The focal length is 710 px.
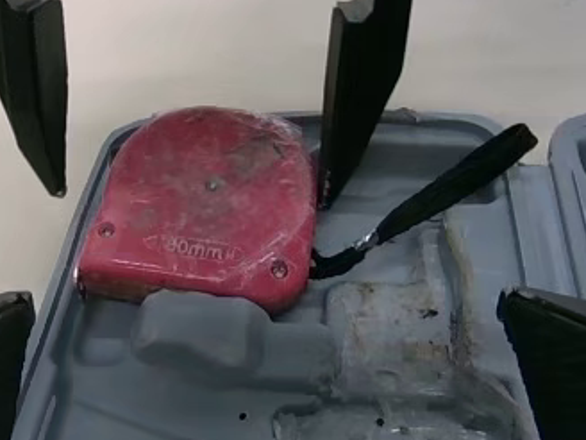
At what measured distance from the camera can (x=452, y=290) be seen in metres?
0.19

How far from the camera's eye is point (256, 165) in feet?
0.64

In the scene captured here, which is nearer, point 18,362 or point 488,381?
point 18,362

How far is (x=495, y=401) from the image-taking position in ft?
0.51

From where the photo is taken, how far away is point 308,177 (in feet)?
0.63

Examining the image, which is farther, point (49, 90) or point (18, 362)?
point (49, 90)

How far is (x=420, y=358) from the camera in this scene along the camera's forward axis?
0.17 m

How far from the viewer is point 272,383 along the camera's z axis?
6.51 inches

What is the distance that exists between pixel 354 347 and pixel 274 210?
1.62 inches

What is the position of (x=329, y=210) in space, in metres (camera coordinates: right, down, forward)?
(0.010, -0.003, 0.213)

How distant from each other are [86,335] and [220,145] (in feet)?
0.21

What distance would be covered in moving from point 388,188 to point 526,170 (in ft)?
0.13

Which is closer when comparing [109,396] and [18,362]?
[18,362]

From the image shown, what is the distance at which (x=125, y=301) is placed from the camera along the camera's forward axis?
0.599 feet

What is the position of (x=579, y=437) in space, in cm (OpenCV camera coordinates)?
(3.4, 2.6, 8.5)

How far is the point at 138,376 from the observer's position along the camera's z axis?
0.17 meters

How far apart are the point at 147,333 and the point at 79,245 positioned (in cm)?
4.2
